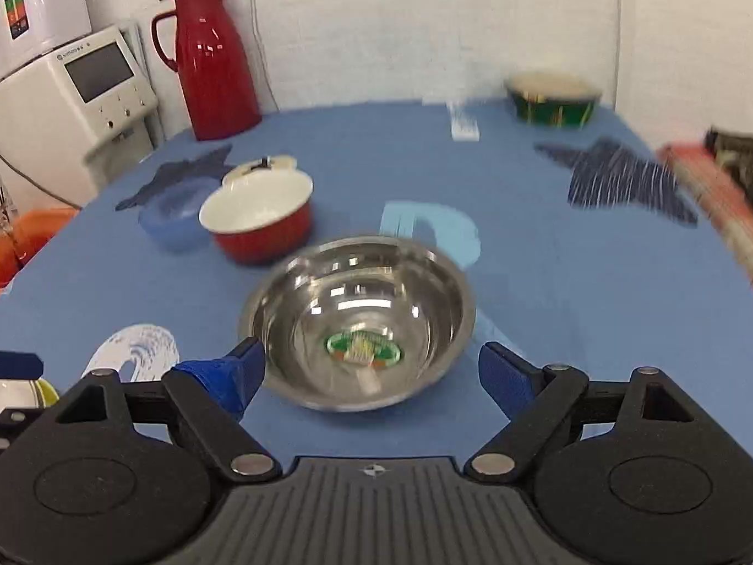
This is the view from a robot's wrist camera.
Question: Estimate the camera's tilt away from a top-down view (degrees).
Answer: 49°

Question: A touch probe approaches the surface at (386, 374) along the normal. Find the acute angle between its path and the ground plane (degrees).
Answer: 87°

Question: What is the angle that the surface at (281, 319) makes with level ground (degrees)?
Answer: 50°

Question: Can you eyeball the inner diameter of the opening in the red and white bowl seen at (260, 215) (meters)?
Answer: 0.10 meters

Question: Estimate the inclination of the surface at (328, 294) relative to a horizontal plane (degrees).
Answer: 35°

